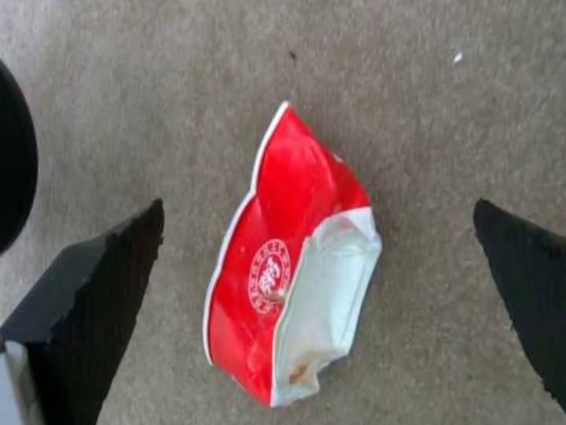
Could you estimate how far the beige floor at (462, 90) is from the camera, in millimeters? 233
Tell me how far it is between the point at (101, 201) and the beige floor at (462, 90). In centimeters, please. 33.3
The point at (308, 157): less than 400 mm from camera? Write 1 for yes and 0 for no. 1
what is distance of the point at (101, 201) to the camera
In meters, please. 0.385
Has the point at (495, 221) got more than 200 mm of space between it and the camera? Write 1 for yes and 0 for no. 0
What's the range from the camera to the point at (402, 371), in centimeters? 23.4
